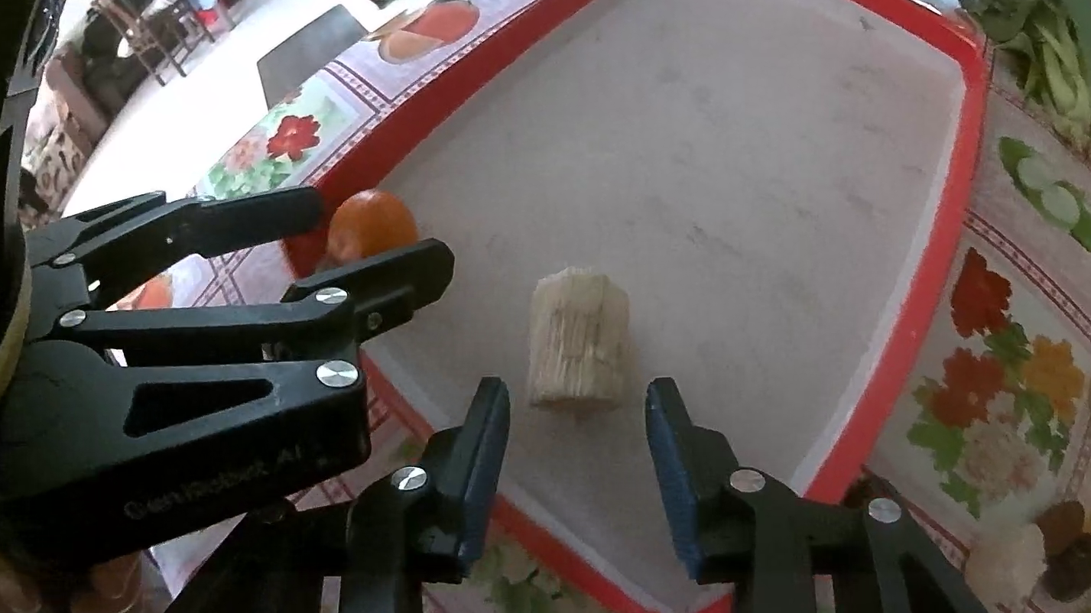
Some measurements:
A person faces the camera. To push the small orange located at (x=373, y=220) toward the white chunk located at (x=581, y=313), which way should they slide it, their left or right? left
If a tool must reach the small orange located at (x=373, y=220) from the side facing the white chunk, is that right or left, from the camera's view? right
